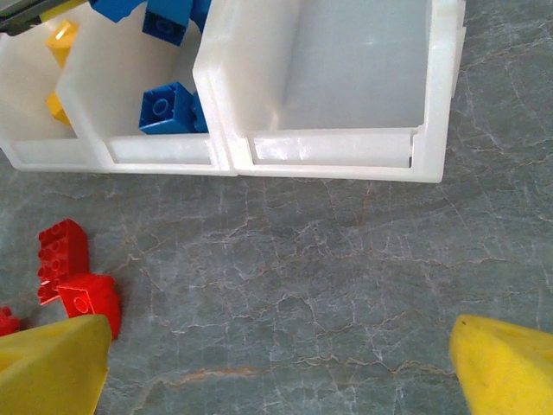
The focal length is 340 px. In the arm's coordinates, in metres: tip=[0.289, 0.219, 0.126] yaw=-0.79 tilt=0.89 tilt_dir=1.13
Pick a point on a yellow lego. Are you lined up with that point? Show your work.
Yellow lego: at (60, 41)
Going straight down, the gripper lands at: (359, 332)
Offset right in the picture ~ -0.224 m
Offset up in the picture ~ 0.239 m
Picture right, in the arm's axes = (cos(yaw), sin(yaw)) = (cos(-0.79), sin(-0.79)) = (0.704, -0.710)
Picture up, in the arm's axes = (-sin(yaw), cos(yaw)) = (0.710, 0.704)
Move = offset right * picture right + offset up * picture up = -0.224 * (0.704, -0.710) + 0.239 * (0.710, 0.704) = (0.012, 0.327) m
New position = tip + move = (0.289, 0.219) + (0.012, 0.327) = (0.301, 0.546) m
Length of the move = sqrt(0.012**2 + 0.327**2) = 0.327 m
Lined up (within 0.02 m)? 0.327 >= 0.02, so no
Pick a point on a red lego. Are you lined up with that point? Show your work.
Red lego: at (64, 242)
Going straight down, the gripper lands at: (359, 332)
Offset right in the picture ~ -0.227 m
Offset up in the picture ~ 0.069 m
Picture right, in the arm's axes = (cos(yaw), sin(yaw)) = (cos(-0.79), sin(-0.79)) = (0.704, -0.710)
Picture up, in the arm's axes = (-sin(yaw), cos(yaw)) = (0.710, 0.704)
Move = offset right * picture right + offset up * picture up = -0.227 * (0.704, -0.710) + 0.069 * (0.710, 0.704) = (-0.111, 0.210) m
New position = tip + move = (0.289, 0.219) + (-0.111, 0.210) = (0.178, 0.429) m
Length of the move = sqrt((-0.111)**2 + 0.210**2) = 0.238 m
Lined up (within 0.02 m)? 0.238 >= 0.02, so no
